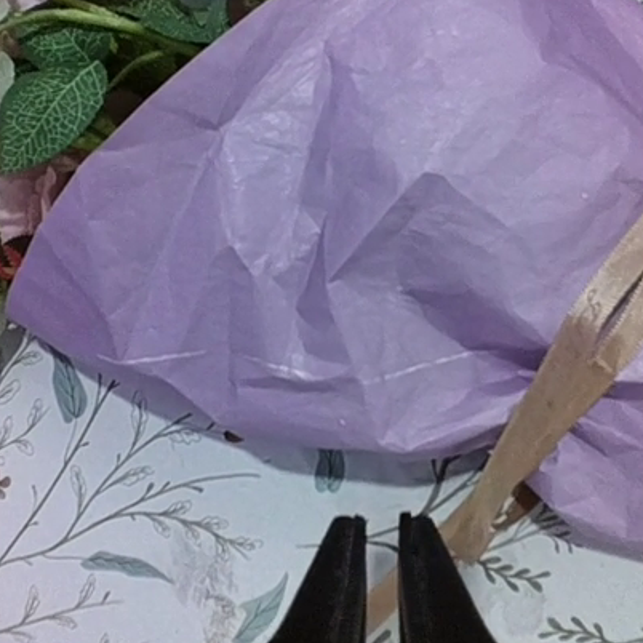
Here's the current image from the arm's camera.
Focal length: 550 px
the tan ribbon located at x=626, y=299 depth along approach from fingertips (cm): 5.1
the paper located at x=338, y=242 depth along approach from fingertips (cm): 5.6
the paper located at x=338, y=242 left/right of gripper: left
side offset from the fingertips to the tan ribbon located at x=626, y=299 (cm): right by 6.2
